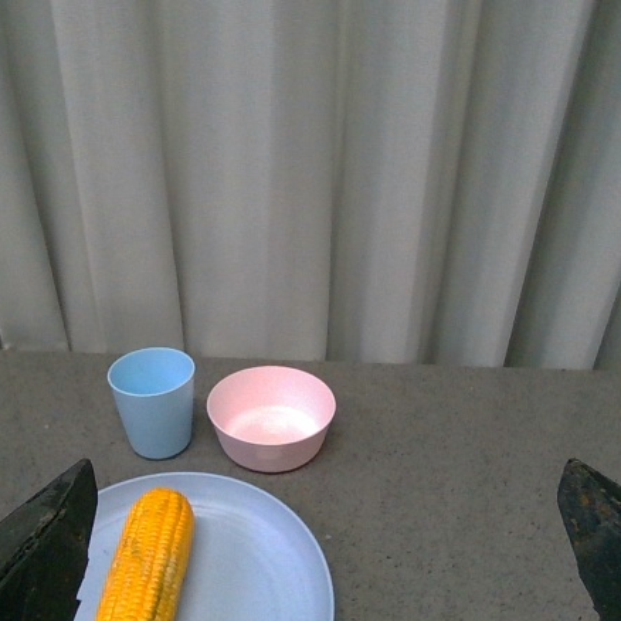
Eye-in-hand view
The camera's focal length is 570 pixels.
### how much sideways and how much vertical for the gripper to target the corn
[mm] Reply in plain English.
89 mm to the left and 239 mm down, roughly.

### From the wrist camera view, how far is the plate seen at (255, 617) from the fingertips? [mm] Reply in plain English.
My estimate: 326 mm.

### Along the gripper's pointing direction, would the corn lie beyond a 90 mm advance? Reply YES or NO.
YES

